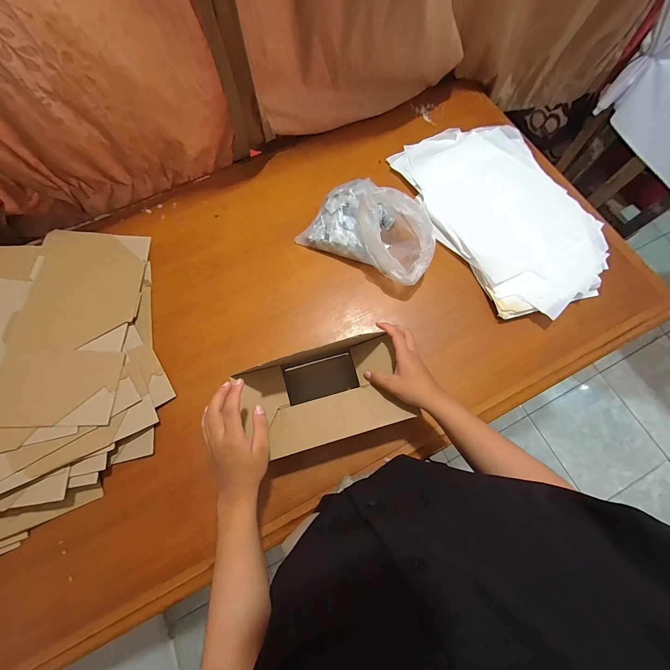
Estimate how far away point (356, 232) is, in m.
0.532
